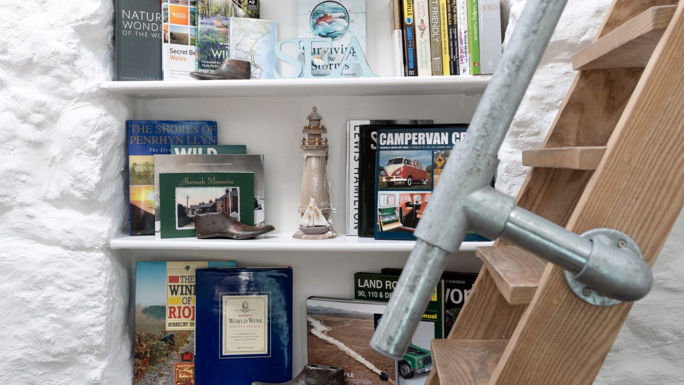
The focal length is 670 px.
[request] Am I right that the book with blue spine at 145,161 is closer to the camera than the surface at 669,147, or not?
(A) Yes (B) No
[reply] B
[request] From where this photo was taken, how far away is the green photo album cover at 203,199?
(A) 43 centimetres (B) 83 centimetres (C) 161 centimetres (D) 310 centimetres
[reply] C
[request] Please report the distance between the lens and the surface at 331,99.
(A) 170 centimetres (B) 273 centimetres
[reply] A
[request] How far away does the wooden shelf board at 302,85 sit from the point where this was shot?
(A) 69 centimetres (B) 151 centimetres
[reply] B
